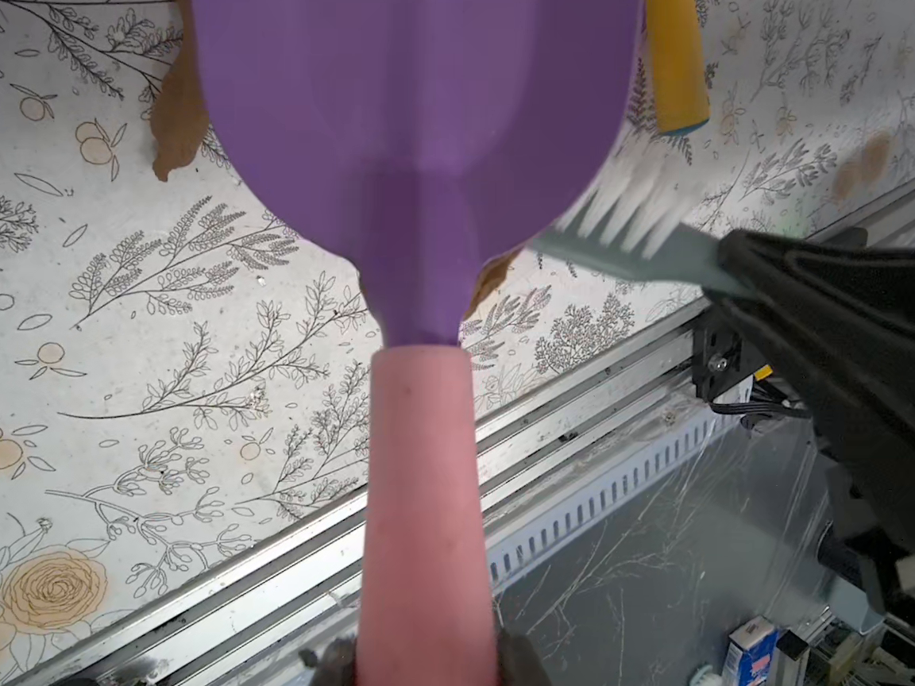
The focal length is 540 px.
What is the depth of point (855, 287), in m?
0.137
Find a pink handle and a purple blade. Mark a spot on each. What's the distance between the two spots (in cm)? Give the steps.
Pink handle: pixel (425, 655), depth ~ 7.5 cm
Purple blade: pixel (420, 17), depth ~ 8.7 cm
Offset in the image plane ~ 9.1 cm
Depth offset = 8.7 - 7.5 = 1.2 cm
Straight-line distance = sqrt(offset in the image plane**2 + depth offset**2) = sqrt(9.1**2 + 1.2**2) = 9.2 cm
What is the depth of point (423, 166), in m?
0.092
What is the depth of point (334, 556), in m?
0.300
